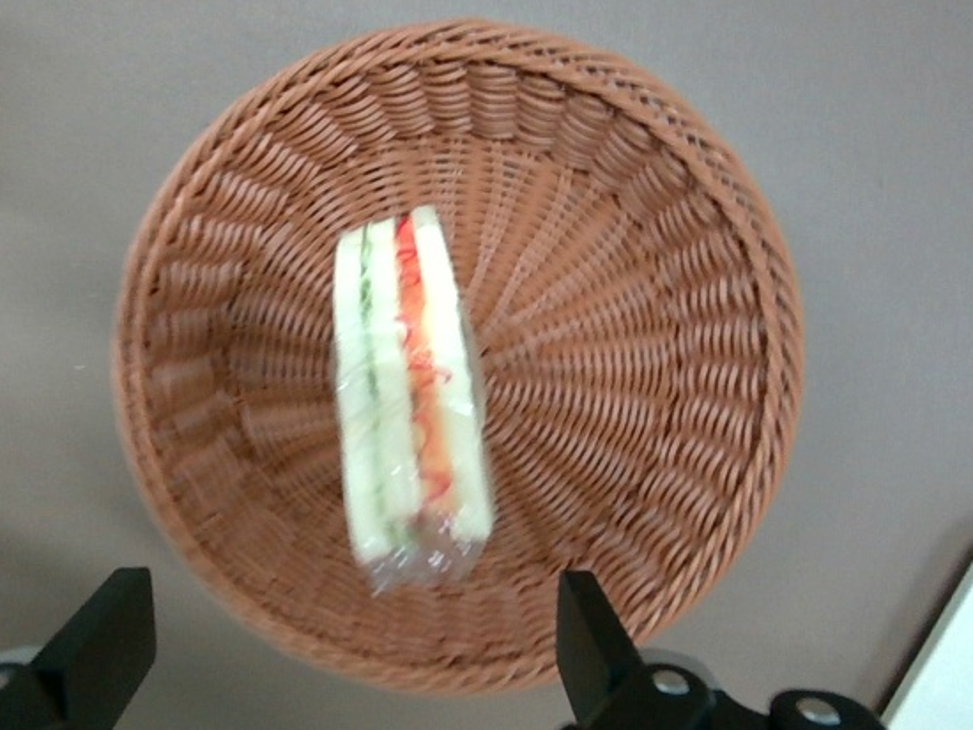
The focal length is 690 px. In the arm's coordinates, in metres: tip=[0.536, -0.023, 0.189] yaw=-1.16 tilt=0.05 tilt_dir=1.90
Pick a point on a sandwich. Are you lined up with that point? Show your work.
Sandwich: at (409, 395)
Where the gripper would land: (384, 484)
Gap right in the picture ≈ 0.008 m
Gap up in the picture ≈ 0.026 m
Picture right, in the arm's axes = (cos(yaw), sin(yaw)) = (cos(-1.16), sin(-1.16)) = (0.399, -0.917)
Picture up, in the arm's axes = (-sin(yaw), cos(yaw)) = (0.917, 0.399)
Move = gap right × picture right + gap up × picture up = 0.008 × (0.399, -0.917) + 0.026 × (0.917, 0.399) = (0.027, 0.003) m
Goal = tip + move = (0.536, -0.023) + (0.027, 0.003) = (0.563, -0.020) m
Length of the move = √(0.027² + 0.003²) = 0.027 m
Lined up (within 0.02 m)? 0.027 ≥ 0.02, so no
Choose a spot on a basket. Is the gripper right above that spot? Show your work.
Basket: at (635, 370)
Where the gripper would land: (384, 484)
Gap right in the picture ≈ 0.111 m
Gap up in the picture ≈ 0.020 m
Picture right, in the arm's axes = (cos(yaw), sin(yaw)) = (cos(-1.16), sin(-1.16)) = (0.399, -0.917)
Picture up, in the arm's axes = (-sin(yaw), cos(yaw)) = (0.917, 0.399)
Move = gap right × picture right + gap up × picture up = 0.111 × (0.399, -0.917) + 0.020 × (0.917, 0.399) = (0.063, -0.094) m
Goal = tip + move = (0.536, -0.023) + (0.063, -0.094) = (0.599, -0.117) m
Length of the move = √(0.063² + (-0.094)²) = 0.113 m
Lined up (within 0.02 m)? 0.113 ≥ 0.02, so no
